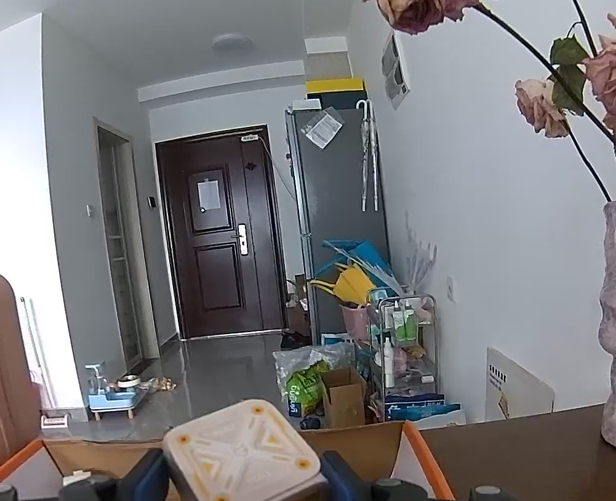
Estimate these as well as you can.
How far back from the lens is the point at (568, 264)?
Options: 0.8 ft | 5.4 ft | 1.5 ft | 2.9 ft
2.9 ft

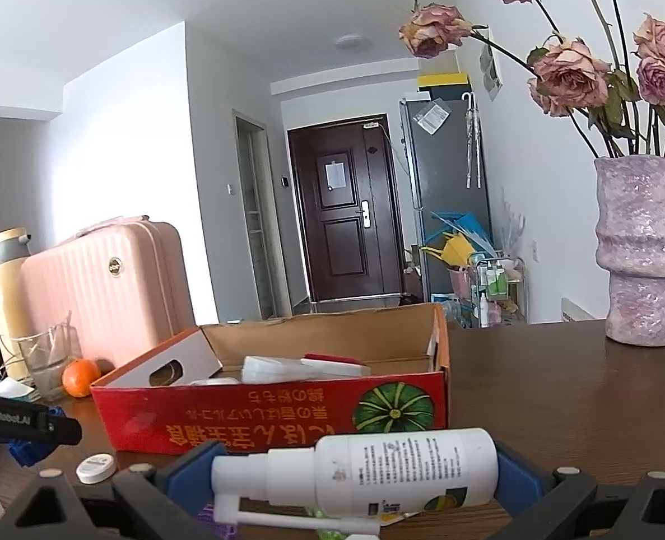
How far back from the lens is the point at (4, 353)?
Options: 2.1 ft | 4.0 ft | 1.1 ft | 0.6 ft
2.1 ft

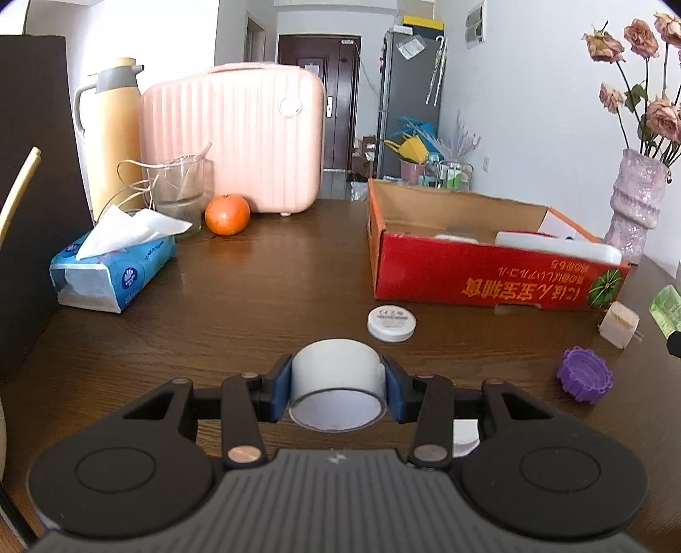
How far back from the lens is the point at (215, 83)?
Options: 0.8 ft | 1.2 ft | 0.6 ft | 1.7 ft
1.2 ft

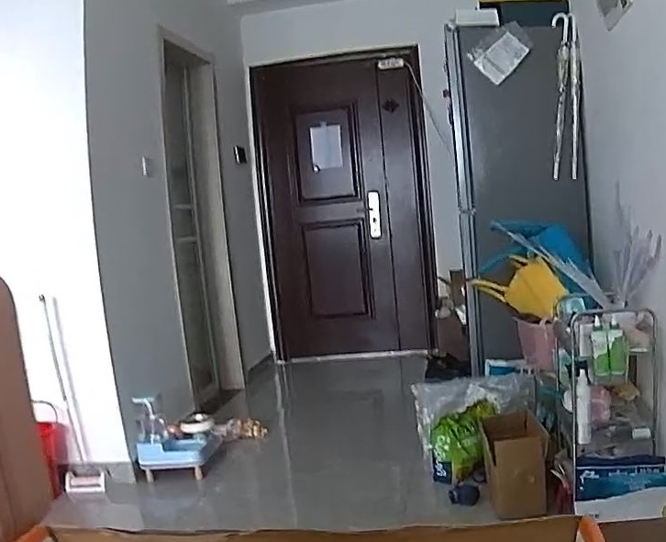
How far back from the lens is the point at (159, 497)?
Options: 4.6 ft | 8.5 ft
8.5 ft

